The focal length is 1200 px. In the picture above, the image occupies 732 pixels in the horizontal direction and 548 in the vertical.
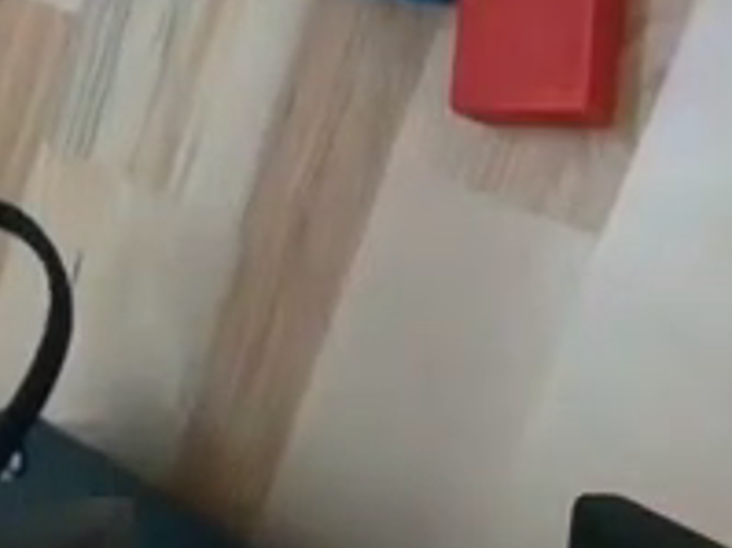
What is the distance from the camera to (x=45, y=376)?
0.228 meters

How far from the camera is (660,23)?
0.210 metres

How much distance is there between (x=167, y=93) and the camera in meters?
0.255

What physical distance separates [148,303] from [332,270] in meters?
0.045

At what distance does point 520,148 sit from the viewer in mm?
219

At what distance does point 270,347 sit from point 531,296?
55 millimetres

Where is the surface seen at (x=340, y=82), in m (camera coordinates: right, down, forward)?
(-0.006, -0.037, 0.236)

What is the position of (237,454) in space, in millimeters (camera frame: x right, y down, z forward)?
(-27, 37, 242)

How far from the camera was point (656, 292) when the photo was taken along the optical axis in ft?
0.680

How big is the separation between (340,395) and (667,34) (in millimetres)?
88

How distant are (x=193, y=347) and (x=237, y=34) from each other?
0.065 m

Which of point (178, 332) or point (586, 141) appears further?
point (178, 332)

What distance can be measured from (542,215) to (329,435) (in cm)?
5.9

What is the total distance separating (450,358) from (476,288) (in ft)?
0.045

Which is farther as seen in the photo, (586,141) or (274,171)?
(274,171)

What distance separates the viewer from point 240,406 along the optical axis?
9.54 inches

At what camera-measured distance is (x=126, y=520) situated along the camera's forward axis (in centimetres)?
9.9

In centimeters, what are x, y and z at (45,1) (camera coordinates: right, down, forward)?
(-7.4, -6.2, 27.2)

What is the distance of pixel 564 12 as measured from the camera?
0.204m

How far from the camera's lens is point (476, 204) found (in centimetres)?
22.2
